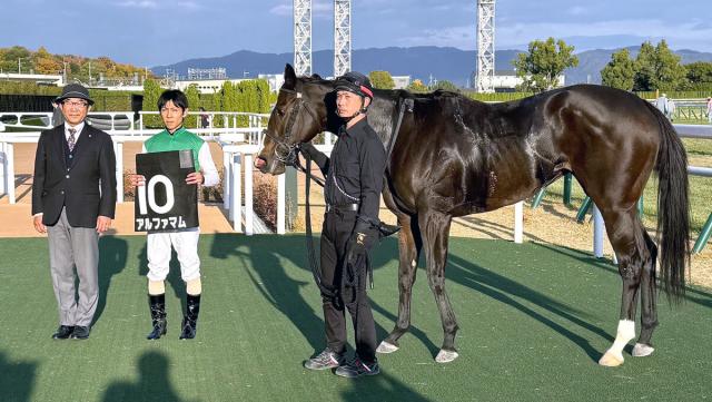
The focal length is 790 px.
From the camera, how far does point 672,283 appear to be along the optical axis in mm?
4922

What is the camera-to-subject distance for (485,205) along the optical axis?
195 inches

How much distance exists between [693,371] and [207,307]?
11.0 feet

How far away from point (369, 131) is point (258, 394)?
1.48m

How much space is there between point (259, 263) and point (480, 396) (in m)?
3.93

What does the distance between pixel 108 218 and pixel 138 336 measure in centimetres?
78

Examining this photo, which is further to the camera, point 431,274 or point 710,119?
point 710,119

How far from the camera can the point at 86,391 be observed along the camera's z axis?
402 centimetres

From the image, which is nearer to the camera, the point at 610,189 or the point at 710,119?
the point at 610,189

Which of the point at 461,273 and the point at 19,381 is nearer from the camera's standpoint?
the point at 19,381

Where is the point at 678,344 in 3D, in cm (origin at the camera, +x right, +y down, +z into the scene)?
(201, 90, 492)

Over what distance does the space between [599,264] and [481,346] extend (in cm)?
317

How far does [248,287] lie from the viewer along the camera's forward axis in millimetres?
6531

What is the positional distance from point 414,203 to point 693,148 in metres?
20.6

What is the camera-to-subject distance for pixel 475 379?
167 inches

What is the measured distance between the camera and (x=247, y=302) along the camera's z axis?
6.03 meters

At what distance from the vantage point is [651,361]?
4.61 meters

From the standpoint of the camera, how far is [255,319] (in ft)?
18.1

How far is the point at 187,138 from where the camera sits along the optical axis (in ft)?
16.4

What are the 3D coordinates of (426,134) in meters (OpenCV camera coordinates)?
(0.42, -0.40, 4.71)

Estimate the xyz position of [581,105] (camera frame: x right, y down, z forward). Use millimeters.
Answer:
(1364, -579, 4773)

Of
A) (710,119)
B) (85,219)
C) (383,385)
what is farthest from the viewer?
(710,119)

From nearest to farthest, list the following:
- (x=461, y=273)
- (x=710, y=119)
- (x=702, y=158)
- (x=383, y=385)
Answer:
(x=383, y=385) → (x=461, y=273) → (x=702, y=158) → (x=710, y=119)
